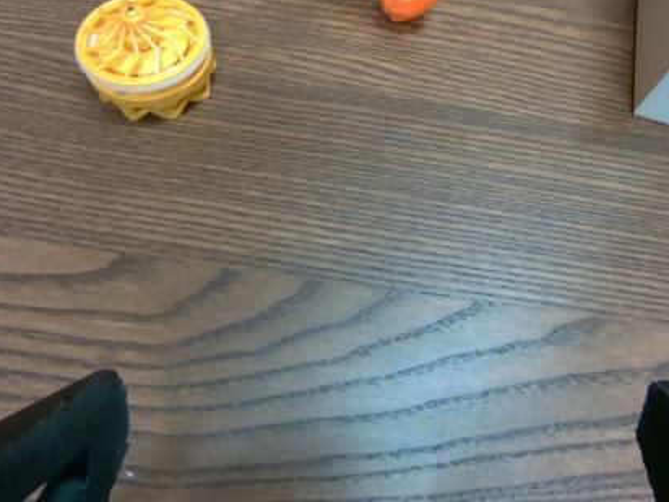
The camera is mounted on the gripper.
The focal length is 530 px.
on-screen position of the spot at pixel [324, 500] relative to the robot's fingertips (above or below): below
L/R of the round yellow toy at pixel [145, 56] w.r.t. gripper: left
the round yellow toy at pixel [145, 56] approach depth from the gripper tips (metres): 0.14
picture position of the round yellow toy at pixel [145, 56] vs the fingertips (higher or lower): higher
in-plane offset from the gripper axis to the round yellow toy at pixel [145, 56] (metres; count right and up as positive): -0.09, 0.04
